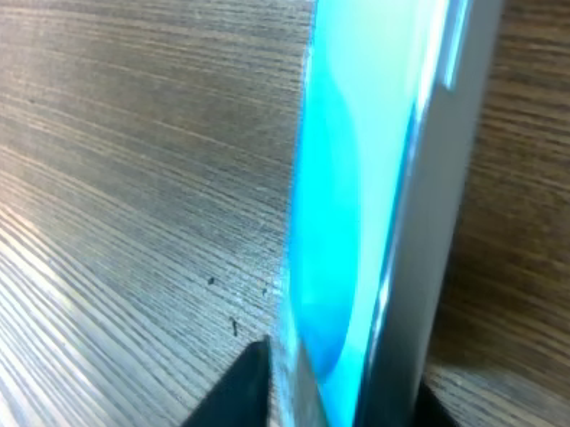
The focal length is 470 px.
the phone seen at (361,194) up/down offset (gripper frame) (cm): up 4
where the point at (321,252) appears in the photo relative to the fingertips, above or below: above
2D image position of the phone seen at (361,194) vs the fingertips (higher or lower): higher
